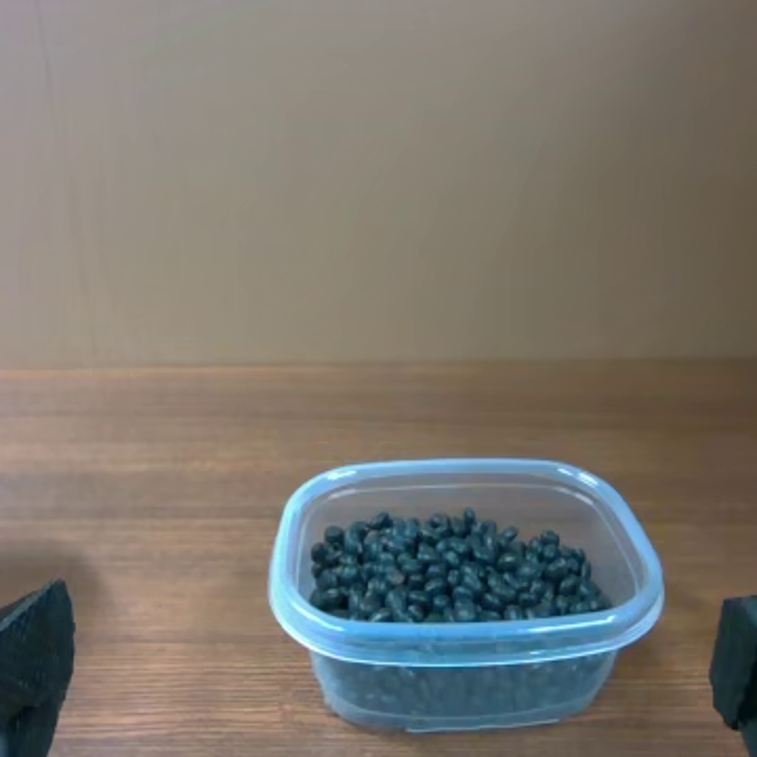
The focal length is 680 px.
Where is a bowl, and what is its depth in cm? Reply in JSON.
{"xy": [415, 676], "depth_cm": 25.6}
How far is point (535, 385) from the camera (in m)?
0.602
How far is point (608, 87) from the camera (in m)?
0.552
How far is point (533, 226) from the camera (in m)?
0.598
